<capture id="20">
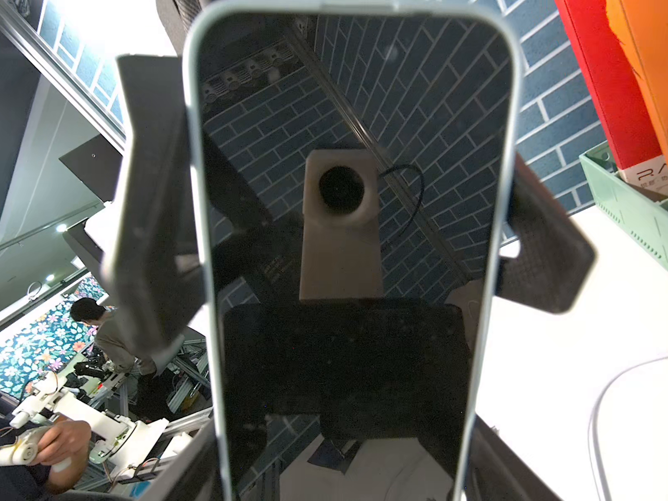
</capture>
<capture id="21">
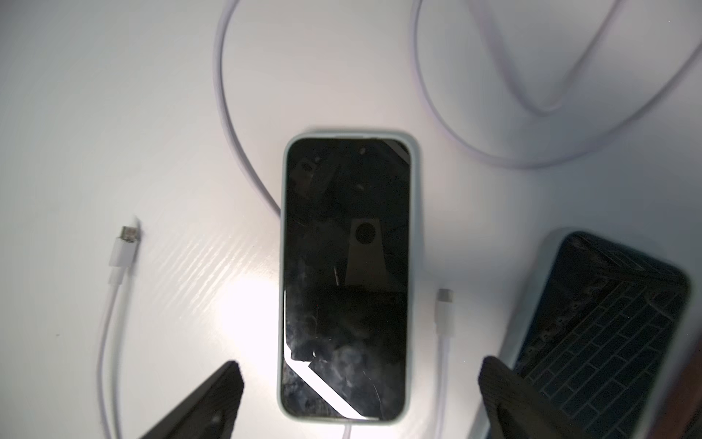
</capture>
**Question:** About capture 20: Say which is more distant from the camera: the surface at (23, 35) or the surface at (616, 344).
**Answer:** The surface at (23, 35) is the more distant one.

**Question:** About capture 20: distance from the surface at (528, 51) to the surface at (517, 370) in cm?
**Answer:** 41.0 cm or so.

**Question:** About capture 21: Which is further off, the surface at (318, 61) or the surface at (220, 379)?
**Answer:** Looks like the surface at (318, 61).

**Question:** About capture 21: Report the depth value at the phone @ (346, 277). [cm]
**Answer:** About 14.2 cm.

